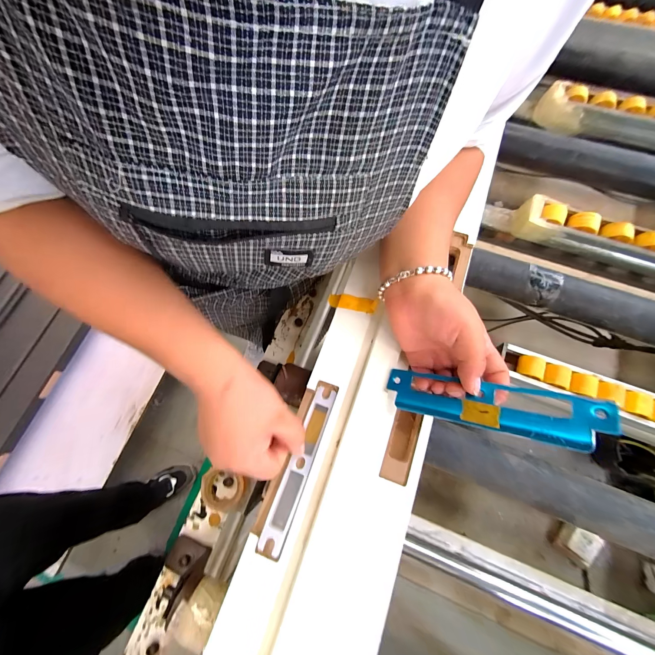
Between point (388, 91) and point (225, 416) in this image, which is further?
point (225, 416)

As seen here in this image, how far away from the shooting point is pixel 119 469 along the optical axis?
1026mm

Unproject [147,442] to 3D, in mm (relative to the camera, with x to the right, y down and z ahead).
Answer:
(-712, 456, 1103)

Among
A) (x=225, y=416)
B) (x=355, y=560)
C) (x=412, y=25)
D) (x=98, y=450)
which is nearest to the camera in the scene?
(x=412, y=25)

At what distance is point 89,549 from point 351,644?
1.260 m

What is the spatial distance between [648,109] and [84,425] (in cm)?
166.9

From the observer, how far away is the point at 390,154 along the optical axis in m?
0.182

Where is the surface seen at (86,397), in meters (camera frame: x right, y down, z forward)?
(-0.885, 0.255, 1.023)

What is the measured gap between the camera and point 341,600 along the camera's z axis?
0.801ft

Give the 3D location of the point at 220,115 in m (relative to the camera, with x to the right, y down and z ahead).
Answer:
(-0.052, -0.103, 0.135)

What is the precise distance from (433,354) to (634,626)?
0.400 metres

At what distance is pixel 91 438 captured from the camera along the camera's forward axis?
995mm

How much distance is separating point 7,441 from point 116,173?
135.6cm

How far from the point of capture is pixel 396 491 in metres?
0.270

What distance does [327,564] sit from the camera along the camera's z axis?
0.821 feet

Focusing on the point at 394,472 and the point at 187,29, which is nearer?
the point at 187,29

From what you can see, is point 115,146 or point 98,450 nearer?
point 115,146

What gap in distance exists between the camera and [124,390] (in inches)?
41.19

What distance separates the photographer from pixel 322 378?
307 millimetres

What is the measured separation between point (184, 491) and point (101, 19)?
133.2 centimetres

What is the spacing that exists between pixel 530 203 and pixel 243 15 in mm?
456

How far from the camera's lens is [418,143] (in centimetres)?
18.6

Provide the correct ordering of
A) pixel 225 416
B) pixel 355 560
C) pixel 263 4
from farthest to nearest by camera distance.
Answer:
pixel 355 560 > pixel 225 416 > pixel 263 4
